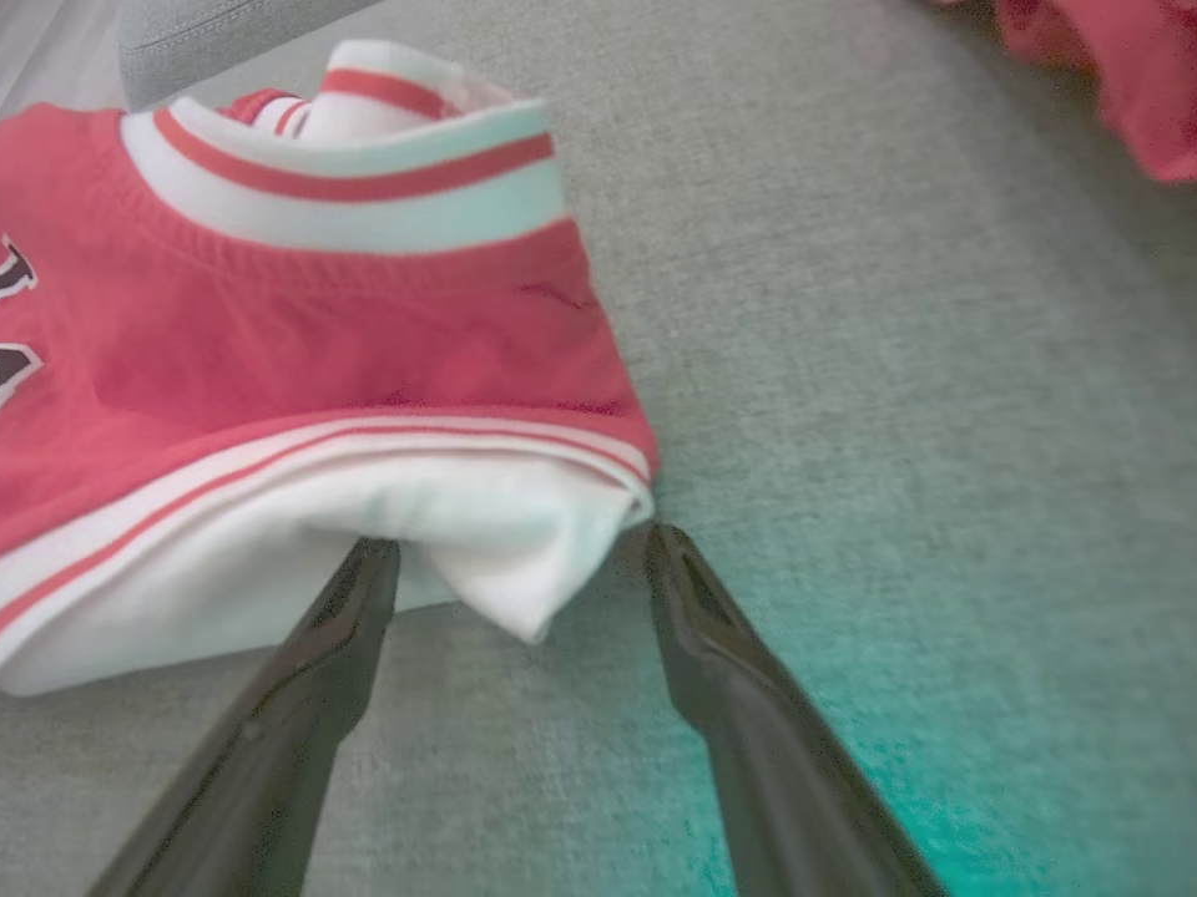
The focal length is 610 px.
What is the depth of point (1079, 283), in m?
0.105
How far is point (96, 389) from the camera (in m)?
0.129
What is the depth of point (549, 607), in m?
0.086
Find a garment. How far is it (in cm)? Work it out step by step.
Pixel: (176, 344)
Edge pixels: (82, 114), (191, 658)
Span in the image = √((191 - 82)² + (658 - 114)²) = 555 px
Real span ≈ 10.3 cm
Distance from the camera = focal length · real span / span in the image = 610 · 10.3 / 555 = 11.3 cm
